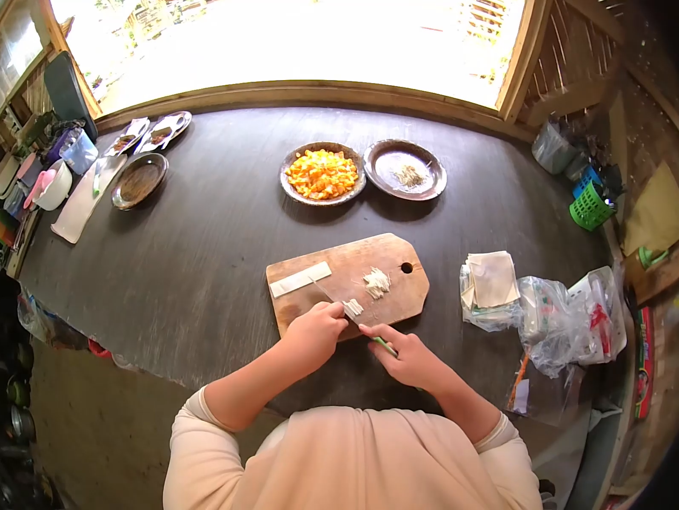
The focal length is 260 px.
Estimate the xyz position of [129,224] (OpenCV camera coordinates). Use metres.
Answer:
(-0.540, -0.078, 0.520)

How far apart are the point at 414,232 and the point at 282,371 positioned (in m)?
0.36

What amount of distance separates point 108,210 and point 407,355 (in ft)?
2.78

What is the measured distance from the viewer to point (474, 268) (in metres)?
0.45

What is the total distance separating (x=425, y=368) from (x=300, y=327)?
0.18 m

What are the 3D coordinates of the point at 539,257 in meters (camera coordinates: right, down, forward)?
(0.482, 0.008, 0.496)

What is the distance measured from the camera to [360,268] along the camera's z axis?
17.79 inches

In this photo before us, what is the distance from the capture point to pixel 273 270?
450 mm

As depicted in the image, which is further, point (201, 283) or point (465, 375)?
point (201, 283)

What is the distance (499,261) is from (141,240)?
0.79 m

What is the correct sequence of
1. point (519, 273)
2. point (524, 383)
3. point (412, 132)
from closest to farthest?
point (524, 383) < point (519, 273) < point (412, 132)

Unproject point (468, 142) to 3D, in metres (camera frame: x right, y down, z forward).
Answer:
(0.384, -0.323, 0.652)

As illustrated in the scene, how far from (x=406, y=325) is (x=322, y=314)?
6.50 inches

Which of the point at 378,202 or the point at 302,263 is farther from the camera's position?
the point at 378,202

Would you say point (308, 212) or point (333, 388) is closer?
point (333, 388)

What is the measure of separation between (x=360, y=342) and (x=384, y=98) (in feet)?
2.15

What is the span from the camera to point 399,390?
1.246ft

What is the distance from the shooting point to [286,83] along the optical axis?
670mm

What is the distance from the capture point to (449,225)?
1.700 ft

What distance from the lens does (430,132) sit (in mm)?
658

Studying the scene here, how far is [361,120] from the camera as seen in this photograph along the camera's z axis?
26.05 inches

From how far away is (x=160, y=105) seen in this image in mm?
697

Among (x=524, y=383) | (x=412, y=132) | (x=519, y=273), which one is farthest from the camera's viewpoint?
(x=412, y=132)
